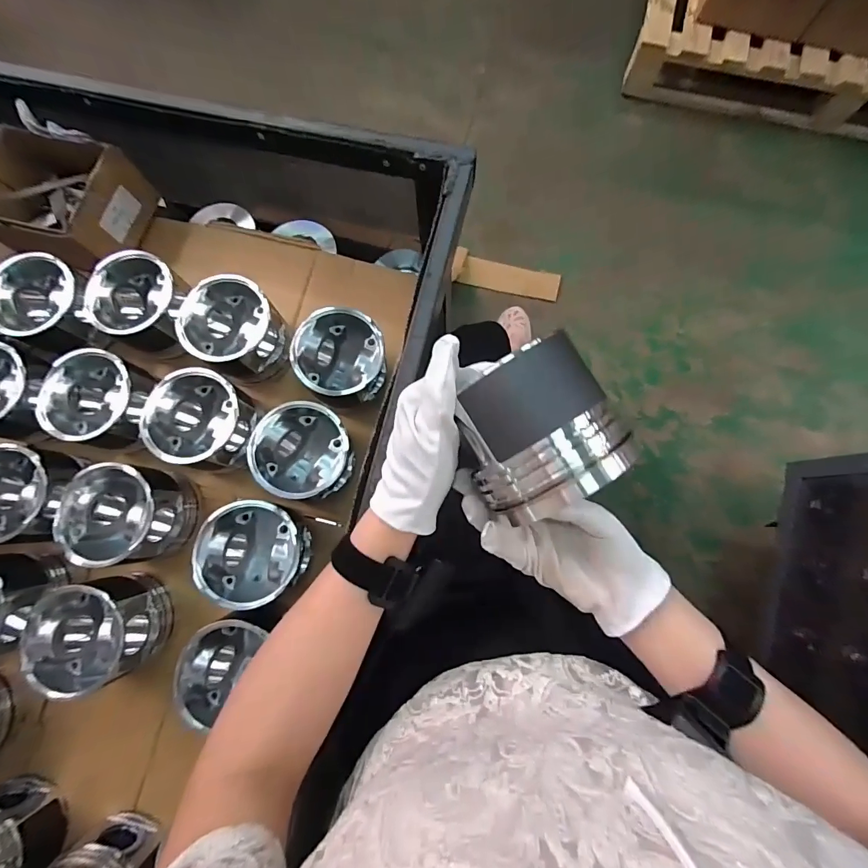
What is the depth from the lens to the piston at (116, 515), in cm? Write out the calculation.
Edge pixels: (54, 516), (198, 516)
True span across the line of sight: about 17.4 cm
Span in the image = 198 - 54 = 144 px
Focal length: about 420 px
Depth = focal length * true span / span in the image = 420 * 17.4 / 144 = 50.7 cm
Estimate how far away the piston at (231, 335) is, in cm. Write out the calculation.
Edge pixels: (175, 329), (287, 329)
True span across the line of sight: about 14.8 cm
Span in the image = 287 - 175 = 112 px
Depth = focal length * true span / span in the image = 420 * 14.8 / 112 = 55.5 cm
